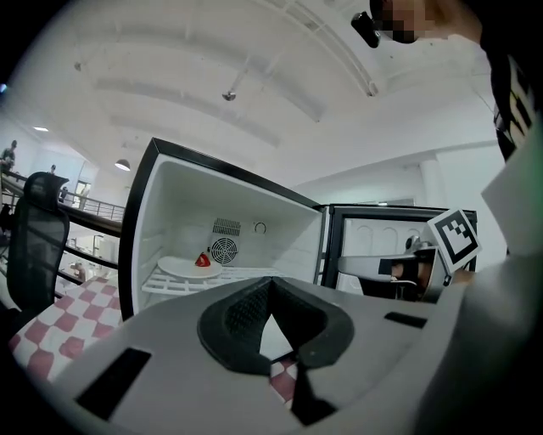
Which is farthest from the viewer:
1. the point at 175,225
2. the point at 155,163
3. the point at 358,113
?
the point at 358,113

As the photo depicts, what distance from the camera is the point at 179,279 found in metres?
0.194

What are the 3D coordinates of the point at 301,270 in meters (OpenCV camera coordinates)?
(0.089, 0.156, 0.342)

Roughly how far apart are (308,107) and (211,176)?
301.8cm

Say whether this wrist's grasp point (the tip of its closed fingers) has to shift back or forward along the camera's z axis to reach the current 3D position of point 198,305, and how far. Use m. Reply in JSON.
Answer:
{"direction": "back", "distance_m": 0.053}

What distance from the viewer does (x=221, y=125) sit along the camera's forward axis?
265.2 centimetres

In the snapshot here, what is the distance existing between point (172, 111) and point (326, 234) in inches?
142.58

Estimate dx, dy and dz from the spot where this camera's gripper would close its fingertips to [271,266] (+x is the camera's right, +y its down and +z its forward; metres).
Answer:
(-0.002, 0.130, 0.337)

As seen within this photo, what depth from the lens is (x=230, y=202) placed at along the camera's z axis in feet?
1.000

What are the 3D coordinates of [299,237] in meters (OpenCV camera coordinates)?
(0.088, 0.064, 0.373)

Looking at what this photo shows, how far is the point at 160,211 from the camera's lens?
0.634ft

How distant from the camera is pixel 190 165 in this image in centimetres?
16.4

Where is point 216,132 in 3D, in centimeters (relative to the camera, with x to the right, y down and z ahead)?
(-130.3, -204.1, 266.6)

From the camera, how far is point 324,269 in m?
0.292

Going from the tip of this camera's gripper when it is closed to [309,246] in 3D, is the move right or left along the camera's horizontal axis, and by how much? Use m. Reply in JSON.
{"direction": "right", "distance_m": 0.100}

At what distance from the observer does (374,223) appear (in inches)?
10.00

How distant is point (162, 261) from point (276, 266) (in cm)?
33.8

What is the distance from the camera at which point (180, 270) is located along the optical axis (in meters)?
0.220

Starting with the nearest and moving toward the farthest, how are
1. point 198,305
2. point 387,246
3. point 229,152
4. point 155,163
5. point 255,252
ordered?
point 198,305 → point 155,163 → point 387,246 → point 255,252 → point 229,152

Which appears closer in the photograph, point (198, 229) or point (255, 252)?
point (198, 229)

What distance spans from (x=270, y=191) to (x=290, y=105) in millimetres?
2974

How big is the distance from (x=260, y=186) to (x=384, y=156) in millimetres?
2075

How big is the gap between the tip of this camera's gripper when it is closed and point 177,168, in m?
0.198

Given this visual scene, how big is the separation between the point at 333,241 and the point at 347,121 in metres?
2.616

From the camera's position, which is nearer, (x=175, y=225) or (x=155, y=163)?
(x=155, y=163)

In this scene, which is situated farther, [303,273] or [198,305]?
[303,273]

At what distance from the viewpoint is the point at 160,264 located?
210 millimetres
